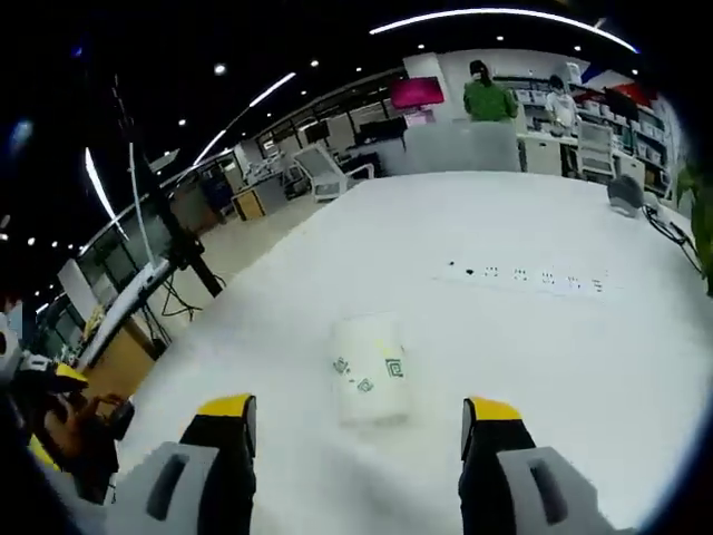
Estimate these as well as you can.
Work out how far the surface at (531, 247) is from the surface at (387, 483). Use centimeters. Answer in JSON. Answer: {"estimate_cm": 36.9}
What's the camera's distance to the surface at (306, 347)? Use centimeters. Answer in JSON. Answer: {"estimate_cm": 28.1}
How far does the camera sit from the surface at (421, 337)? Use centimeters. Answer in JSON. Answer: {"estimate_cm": 24.2}
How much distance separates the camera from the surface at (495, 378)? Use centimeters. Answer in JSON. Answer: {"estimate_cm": 17.5}
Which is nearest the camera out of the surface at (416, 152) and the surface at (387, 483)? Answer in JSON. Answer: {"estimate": "surface at (387, 483)"}
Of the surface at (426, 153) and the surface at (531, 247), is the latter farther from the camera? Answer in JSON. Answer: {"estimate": false}
